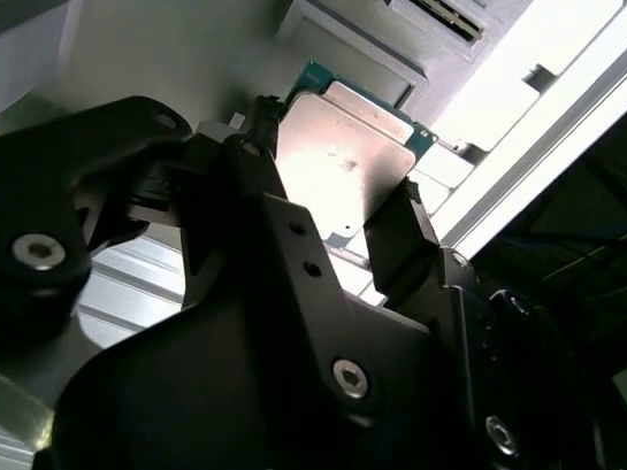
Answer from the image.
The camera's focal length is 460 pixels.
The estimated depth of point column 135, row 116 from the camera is 102 mm.
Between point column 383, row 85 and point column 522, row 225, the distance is 1135 mm.
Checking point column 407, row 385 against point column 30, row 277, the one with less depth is point column 30, row 277.
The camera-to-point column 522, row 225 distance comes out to 1185 mm.
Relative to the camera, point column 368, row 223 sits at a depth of 163 mm.
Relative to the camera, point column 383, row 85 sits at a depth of 172 mm.
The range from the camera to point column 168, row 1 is 165 mm.
